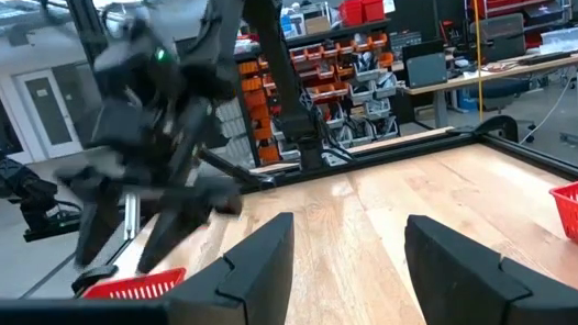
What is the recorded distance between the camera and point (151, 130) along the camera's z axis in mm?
338

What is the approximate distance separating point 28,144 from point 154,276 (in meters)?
5.103

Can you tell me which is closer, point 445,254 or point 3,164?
point 445,254

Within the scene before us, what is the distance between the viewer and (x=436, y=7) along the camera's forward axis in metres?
3.718

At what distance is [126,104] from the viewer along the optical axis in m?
0.337

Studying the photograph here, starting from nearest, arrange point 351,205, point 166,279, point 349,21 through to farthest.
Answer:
point 166,279
point 351,205
point 349,21

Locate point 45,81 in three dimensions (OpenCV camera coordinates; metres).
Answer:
(-2.845, -0.946, 4.392)

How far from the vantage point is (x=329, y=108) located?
2430 mm

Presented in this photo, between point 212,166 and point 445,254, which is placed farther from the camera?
point 212,166

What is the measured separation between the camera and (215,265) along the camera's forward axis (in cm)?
7.2

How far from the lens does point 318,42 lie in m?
2.391

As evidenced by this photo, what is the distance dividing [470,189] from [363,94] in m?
1.751

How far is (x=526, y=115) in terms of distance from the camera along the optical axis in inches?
131.69

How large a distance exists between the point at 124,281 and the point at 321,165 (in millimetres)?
452

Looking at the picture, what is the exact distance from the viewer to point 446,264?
7.6 centimetres

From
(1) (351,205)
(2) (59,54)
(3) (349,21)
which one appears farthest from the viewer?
(2) (59,54)

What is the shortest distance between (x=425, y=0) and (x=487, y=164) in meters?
3.735

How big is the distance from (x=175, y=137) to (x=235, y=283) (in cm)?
31.5

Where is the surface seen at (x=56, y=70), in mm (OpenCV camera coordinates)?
(-2712, -1073, 4377)

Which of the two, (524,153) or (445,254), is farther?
(524,153)

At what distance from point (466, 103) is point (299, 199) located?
326.5 centimetres

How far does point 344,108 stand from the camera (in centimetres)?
241.2

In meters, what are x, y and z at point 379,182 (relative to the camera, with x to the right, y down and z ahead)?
(0.165, 0.037, 0.640)
